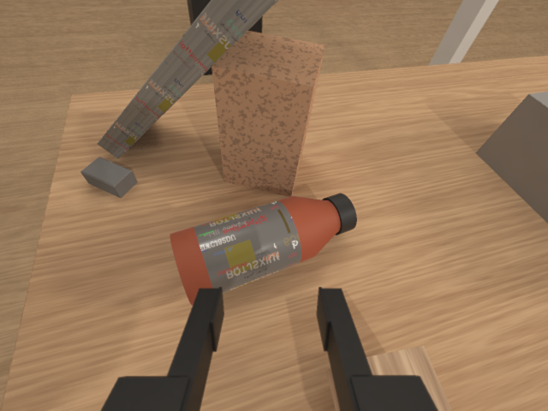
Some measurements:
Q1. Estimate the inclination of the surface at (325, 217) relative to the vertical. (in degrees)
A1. 56°

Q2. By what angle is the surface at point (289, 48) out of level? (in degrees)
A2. 0°

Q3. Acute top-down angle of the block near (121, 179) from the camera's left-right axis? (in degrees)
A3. 24°

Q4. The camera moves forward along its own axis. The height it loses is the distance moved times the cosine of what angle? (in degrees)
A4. 36°

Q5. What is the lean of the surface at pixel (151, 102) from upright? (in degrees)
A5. 0°

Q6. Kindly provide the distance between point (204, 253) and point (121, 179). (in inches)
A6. 4.6 inches

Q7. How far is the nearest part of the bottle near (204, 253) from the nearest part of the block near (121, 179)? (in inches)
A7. 3.0 inches

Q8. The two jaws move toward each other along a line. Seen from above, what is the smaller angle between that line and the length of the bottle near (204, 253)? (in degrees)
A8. 24°

